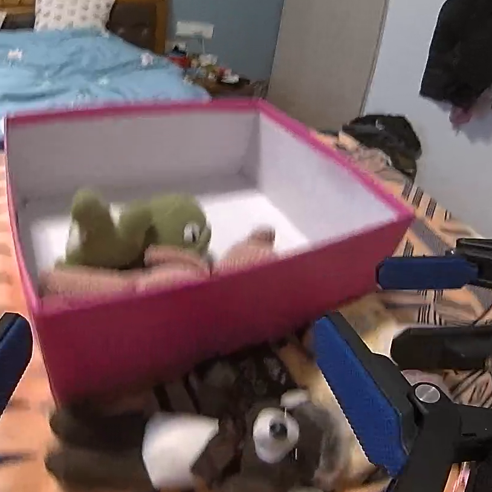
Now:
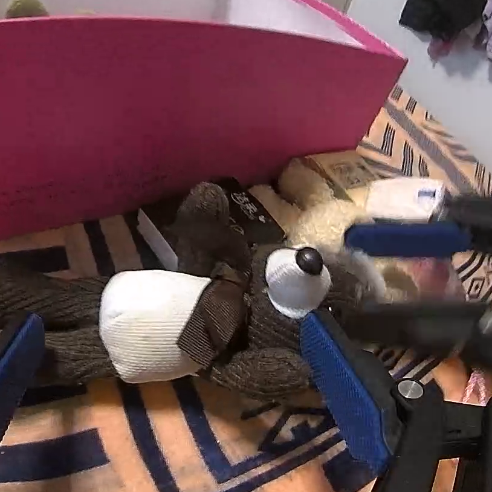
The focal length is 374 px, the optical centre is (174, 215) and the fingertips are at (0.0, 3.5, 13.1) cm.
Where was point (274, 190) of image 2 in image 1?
[298, 350]
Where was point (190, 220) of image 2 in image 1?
[209, 390]
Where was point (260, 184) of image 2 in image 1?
[288, 345]
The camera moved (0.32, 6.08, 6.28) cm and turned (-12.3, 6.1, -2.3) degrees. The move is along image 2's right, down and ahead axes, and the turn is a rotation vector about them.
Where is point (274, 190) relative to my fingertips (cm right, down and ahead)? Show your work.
Same point in image 1: (298, 350)
Lens distortion: too large to triangulate
Depth: about 21.9 cm
Right of the camera = (x - centre x) * depth / focal length = (274 - 174) * 21.9 / 374 = 5.9 cm
Down from the camera = (y - centre y) * depth / focal length = (190 - 215) * 21.9 / 374 = -1.5 cm
Offset = (right, down, depth) - fingertips = (5.9, -1.5, 21.9) - (0.0, 3.5, 13.1) = (5.9, -5.0, 8.8) cm
Would closing now pinch that exact spot? no
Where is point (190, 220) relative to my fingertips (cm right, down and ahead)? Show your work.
Same point in image 1: (209, 390)
Lens distortion: too large to triangulate
Depth: about 14.8 cm
Right of the camera = (x - centre x) * depth / focal length = (190 - 174) * 14.8 / 374 = 0.6 cm
Down from the camera = (y - centre y) * depth / focal length = (220 - 215) * 14.8 / 374 = 0.2 cm
Offset = (right, down, depth) - fingertips = (0.6, 0.2, 14.8) - (0.0, 3.5, 13.1) = (0.6, -3.3, 1.7) cm
Would closing now pinch that exact spot? no
